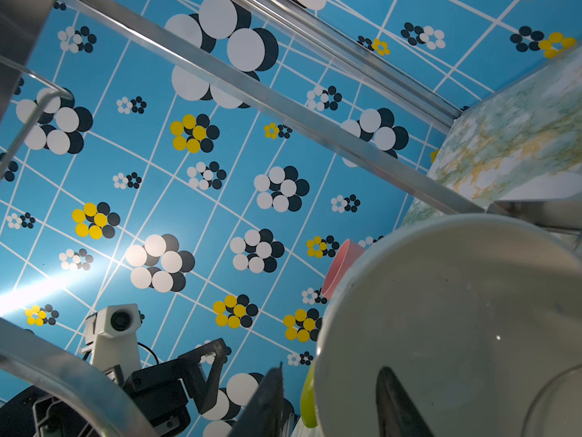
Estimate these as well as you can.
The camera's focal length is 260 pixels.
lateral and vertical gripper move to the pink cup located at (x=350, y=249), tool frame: 0.034 meters to the right, then 0.076 meters down
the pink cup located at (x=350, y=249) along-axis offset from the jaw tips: 0.223 meters
